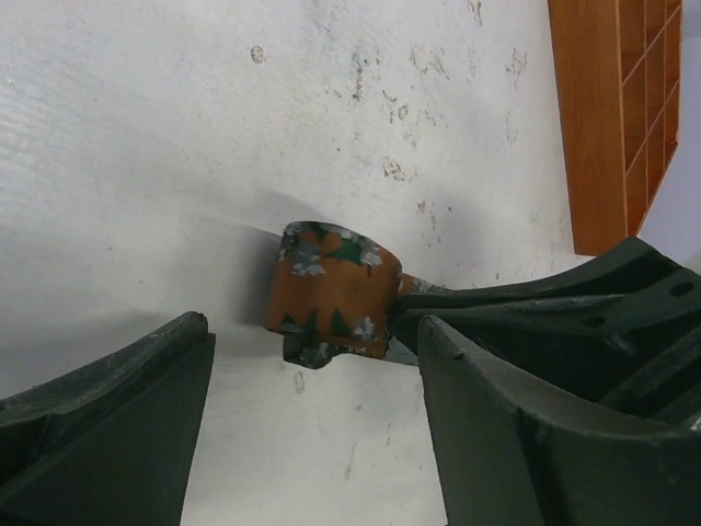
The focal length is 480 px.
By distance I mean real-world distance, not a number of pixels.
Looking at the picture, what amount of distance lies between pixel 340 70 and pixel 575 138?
1.009 feet

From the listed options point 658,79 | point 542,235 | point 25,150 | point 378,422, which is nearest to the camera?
point 25,150

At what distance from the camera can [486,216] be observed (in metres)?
0.35

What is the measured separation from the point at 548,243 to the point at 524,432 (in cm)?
42.0

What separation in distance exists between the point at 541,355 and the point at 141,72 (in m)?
0.19

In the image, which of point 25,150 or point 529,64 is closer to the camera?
point 25,150

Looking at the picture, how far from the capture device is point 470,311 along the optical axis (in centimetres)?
21.0

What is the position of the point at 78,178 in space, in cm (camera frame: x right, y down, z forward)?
(-8.4, -2.6, 14.2)

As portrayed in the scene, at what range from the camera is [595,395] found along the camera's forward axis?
0.638 ft

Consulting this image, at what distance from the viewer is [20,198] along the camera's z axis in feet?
0.43

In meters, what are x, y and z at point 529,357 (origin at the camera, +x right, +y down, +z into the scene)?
(0.075, 0.040, 0.201)

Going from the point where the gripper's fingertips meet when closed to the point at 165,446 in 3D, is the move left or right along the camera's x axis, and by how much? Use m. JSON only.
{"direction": "left", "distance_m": 0.030}

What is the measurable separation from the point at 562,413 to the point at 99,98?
152mm

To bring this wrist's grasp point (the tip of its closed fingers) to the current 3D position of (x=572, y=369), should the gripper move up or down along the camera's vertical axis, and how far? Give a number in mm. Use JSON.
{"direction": "down", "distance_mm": 25}

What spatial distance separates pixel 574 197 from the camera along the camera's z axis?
1.571 feet

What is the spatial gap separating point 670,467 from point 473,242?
0.999ft

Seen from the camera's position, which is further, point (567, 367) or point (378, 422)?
point (378, 422)

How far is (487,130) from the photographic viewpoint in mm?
340

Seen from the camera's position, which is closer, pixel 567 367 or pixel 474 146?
pixel 567 367

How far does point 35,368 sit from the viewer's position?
138mm

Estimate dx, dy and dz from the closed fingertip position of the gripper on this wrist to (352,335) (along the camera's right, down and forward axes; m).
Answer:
(0.013, 0.009, 0.033)

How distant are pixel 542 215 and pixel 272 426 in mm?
325

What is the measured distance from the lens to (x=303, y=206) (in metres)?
0.21

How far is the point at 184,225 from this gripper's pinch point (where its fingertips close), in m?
0.06

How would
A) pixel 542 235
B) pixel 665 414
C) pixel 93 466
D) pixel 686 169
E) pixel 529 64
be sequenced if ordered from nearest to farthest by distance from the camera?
pixel 93 466 < pixel 665 414 < pixel 529 64 < pixel 542 235 < pixel 686 169

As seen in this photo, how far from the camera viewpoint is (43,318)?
5.46 inches

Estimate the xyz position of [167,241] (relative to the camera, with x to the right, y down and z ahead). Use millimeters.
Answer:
(-66, -8, 167)
